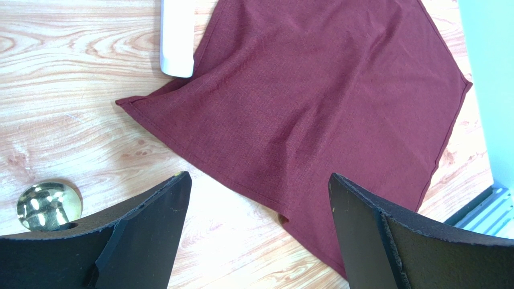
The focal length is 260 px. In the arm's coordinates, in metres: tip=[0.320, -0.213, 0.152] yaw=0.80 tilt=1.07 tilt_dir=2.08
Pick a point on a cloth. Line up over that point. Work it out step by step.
Cloth: at (322, 93)
Where the gripper would land: (197, 178)
Error right in the picture: about 0.167 m
Error up in the picture: about 0.118 m
Picture right, in the arm's axes = (cos(yaw), sin(yaw)) = (cos(0.80), sin(0.80)) = (0.697, 0.717)
Picture up, in the arm's axes = (-sin(yaw), cos(yaw)) = (-0.717, 0.697)
Move = error right * picture right + error up * picture up = 0.167 * (0.697, 0.717) + 0.118 * (-0.717, 0.697) = (0.032, 0.202) m
New position = tip + move = (0.320, -0.213) + (0.032, 0.202) = (0.352, -0.011) m
Distance to move = sqrt(0.032^2 + 0.202^2) = 0.205 m
Lined up before the move (within 0.02 m)? 0.205 >= 0.02, so no
